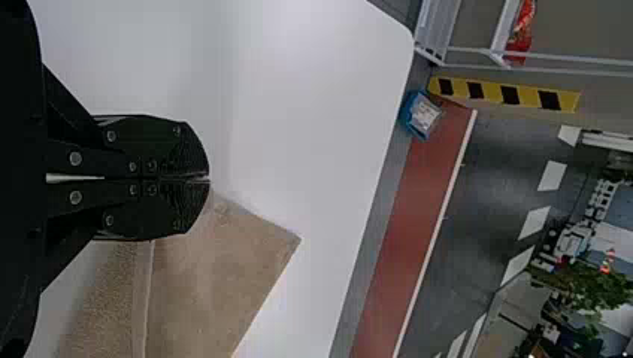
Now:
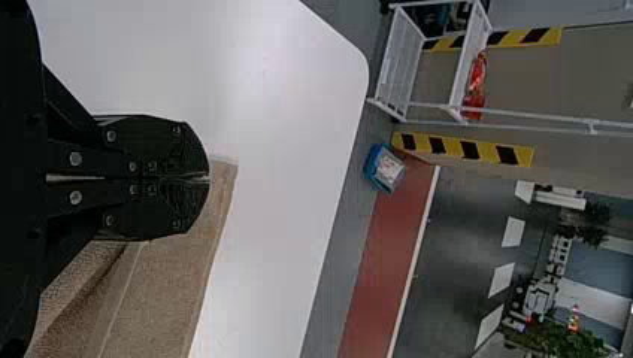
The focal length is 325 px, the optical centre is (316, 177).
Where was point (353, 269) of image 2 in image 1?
[385, 211]
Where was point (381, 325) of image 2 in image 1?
[410, 262]
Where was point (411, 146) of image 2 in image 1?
[448, 91]
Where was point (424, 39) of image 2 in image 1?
out of view
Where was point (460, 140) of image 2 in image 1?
[500, 85]
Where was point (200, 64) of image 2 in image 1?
[283, 62]
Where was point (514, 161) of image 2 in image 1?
[556, 107]
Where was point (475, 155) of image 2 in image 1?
[515, 101]
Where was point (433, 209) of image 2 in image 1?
[468, 154]
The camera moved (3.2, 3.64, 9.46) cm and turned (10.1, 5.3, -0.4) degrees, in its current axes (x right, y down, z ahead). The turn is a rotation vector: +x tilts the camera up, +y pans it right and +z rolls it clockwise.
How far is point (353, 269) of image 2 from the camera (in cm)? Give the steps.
Match in image 1: (385, 211)
Lens distortion: small
Without the rotation = (385, 211) rotated by (-10.1, -5.3, 0.4) degrees = (355, 270)
Shift in x = 355 - 353 = 2 px, too small to triangulate
Estimated depth: about 212.0 cm
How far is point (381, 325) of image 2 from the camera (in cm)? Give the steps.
Match in image 1: (410, 262)
Lens distortion: small
Without the rotation = (410, 262) rotated by (-10.1, -5.3, 0.4) degrees = (382, 325)
Shift in x = 382 - 381 = 1 px, too small to triangulate
Estimated depth: about 265.4 cm
